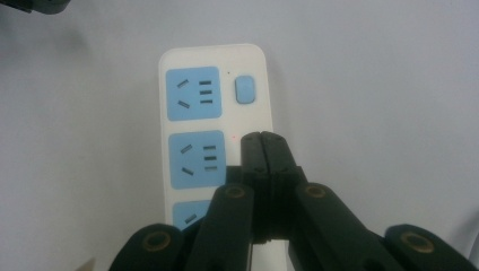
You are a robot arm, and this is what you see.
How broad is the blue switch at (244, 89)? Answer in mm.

12 mm

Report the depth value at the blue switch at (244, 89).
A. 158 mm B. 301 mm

A

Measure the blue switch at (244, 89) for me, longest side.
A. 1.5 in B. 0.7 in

B

